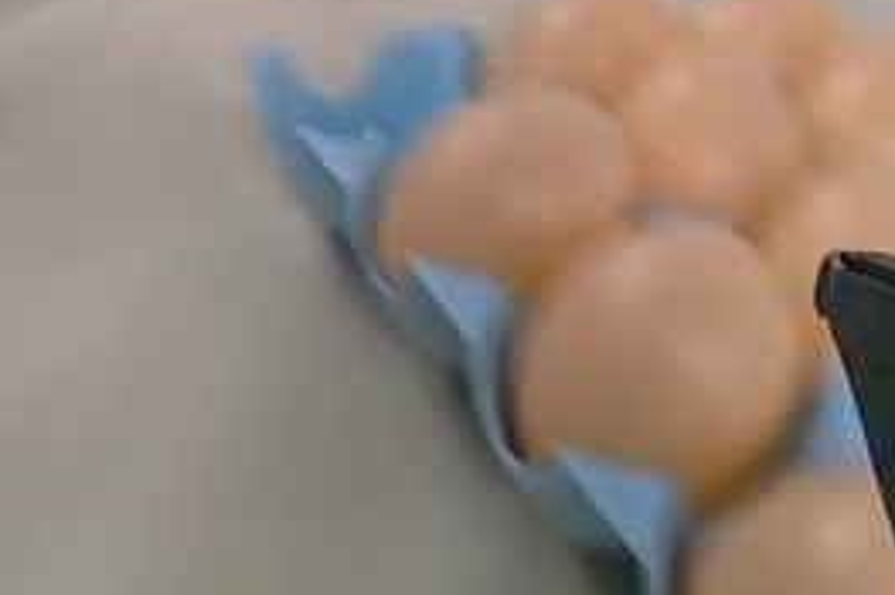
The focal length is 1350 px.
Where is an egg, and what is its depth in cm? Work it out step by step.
Position in the image: (658, 348)
Edge pixels: (530, 316), (801, 394)
Size in pixels = √((801 − 530)² + (394 − 316)²) = 282 px
True size ≈ 4.1 cm
Distance = focal length × true size ÷ size in pixels = 1350 × 4.1 ÷ 282 = 19.6 cm
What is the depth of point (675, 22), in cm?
28.4
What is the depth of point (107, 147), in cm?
30.8
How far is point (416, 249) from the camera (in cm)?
23.1
